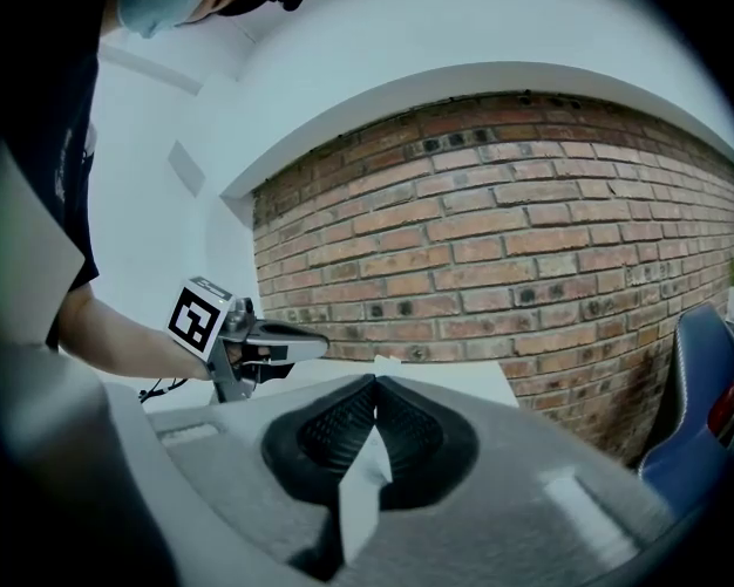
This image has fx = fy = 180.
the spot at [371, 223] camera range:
18.1 in
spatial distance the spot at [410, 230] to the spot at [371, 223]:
4.4 in
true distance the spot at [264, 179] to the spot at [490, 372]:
36.6 in
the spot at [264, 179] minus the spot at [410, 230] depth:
5.1 in
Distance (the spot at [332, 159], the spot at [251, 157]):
10.7 in
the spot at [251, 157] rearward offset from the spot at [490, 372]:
4.0 in
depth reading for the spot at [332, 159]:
19.3 in
